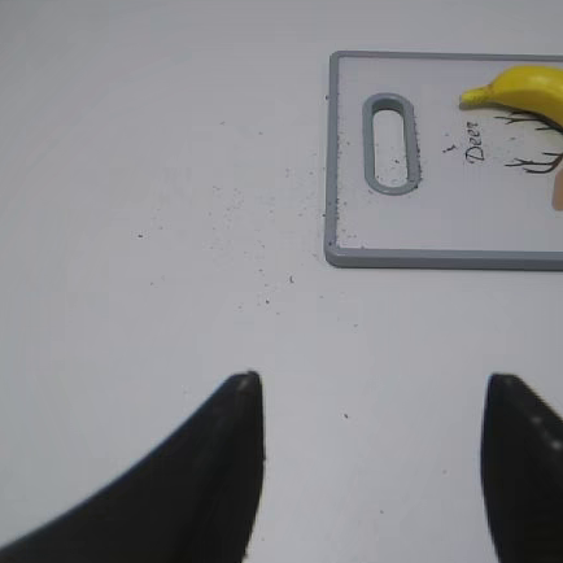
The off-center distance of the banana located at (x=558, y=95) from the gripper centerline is 14.3 cm to the right.
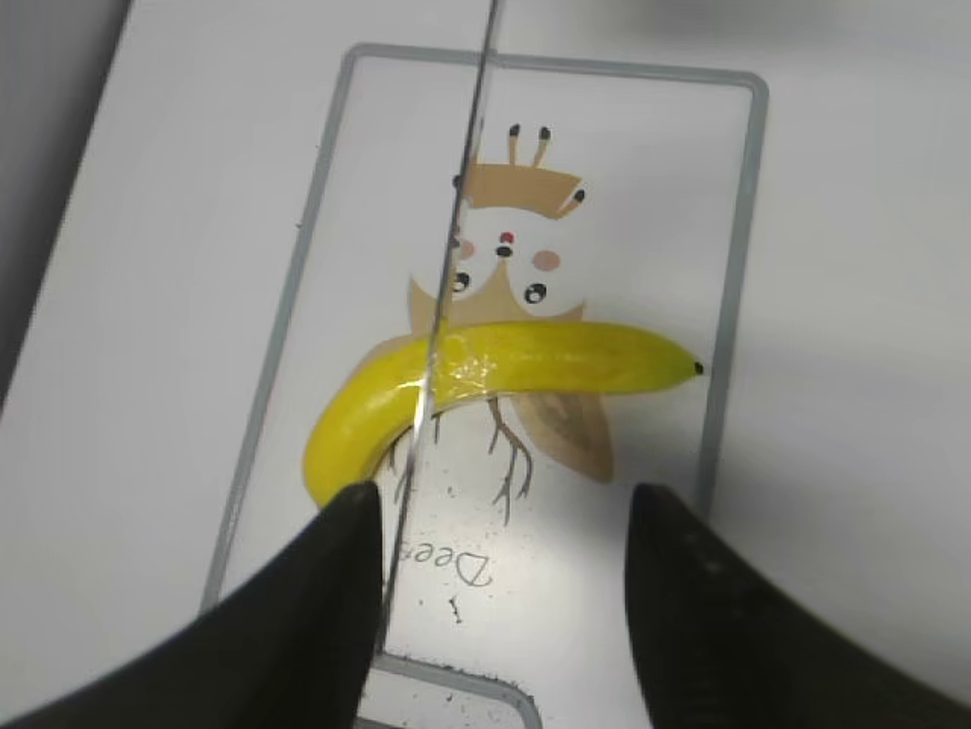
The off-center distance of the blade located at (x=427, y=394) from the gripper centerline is 3.1 cm to the left.
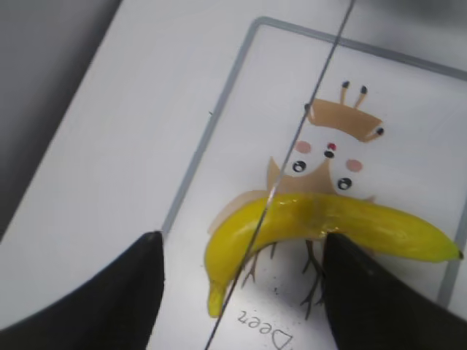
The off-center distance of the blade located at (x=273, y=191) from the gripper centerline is 2.8 cm to the right.
